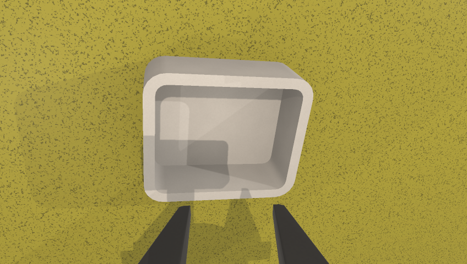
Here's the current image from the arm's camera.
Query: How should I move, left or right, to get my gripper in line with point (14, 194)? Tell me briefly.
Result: I'd say left.
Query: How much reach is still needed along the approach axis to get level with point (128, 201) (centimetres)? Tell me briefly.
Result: Point (128, 201) is 8.1 centimeters ahead.
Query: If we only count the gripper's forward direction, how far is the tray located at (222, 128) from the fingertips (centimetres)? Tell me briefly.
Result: 9.4 centimeters forward.
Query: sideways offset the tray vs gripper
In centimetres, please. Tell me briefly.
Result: About 0.5 centimeters to the left.
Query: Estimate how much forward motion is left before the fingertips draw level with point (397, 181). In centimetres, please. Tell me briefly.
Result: About 11.9 centimeters, forward only.
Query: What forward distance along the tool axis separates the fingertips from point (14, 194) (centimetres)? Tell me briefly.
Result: 6.9 centimeters along the approach axis.
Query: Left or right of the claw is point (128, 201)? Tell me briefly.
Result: Left, judging by the image.
